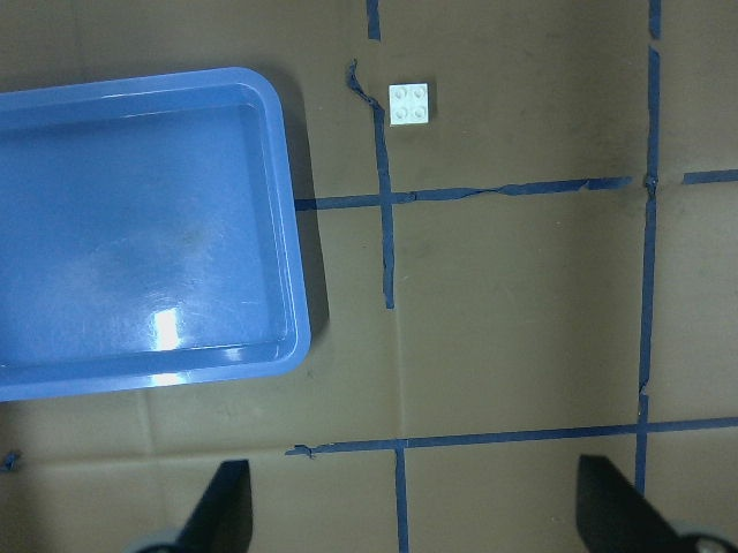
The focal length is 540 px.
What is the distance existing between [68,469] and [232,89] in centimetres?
40.8

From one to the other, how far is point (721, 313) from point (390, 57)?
15.21 inches

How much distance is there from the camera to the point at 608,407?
1.709ft

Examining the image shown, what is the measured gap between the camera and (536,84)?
462 mm

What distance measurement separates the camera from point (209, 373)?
485 millimetres

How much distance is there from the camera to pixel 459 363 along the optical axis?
0.513m

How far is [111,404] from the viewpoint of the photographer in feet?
1.714

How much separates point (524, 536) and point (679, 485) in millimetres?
164

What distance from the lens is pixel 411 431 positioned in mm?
527

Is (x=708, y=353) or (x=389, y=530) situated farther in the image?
(x=389, y=530)

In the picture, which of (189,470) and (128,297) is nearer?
(128,297)

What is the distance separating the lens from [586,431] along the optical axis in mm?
526

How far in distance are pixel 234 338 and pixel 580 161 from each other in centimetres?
35.4

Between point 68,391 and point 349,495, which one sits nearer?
point 68,391

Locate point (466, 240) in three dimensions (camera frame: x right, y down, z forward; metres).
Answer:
(0.087, -0.033, 0.489)

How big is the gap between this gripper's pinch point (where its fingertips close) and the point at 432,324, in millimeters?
348

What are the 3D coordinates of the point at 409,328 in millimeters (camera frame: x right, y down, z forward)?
(36, 49, 506)

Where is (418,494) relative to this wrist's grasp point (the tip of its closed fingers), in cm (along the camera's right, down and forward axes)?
(3.5, 16.2, 38.0)

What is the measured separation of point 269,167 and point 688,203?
37.7 cm

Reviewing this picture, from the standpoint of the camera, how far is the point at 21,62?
18.16 inches

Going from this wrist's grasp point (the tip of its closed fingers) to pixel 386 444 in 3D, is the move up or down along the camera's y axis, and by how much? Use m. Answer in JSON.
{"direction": "down", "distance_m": 0.108}

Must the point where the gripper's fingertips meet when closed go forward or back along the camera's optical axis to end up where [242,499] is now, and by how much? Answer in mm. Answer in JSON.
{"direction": "back", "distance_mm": 23}

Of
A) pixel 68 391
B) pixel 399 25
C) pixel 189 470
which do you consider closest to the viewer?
pixel 399 25

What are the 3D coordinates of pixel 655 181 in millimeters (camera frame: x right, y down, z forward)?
(253, -85, 478)

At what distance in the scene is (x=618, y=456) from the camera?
0.531 metres

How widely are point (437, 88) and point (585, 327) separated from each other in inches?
10.20

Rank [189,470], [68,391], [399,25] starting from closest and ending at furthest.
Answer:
[399,25] → [68,391] → [189,470]
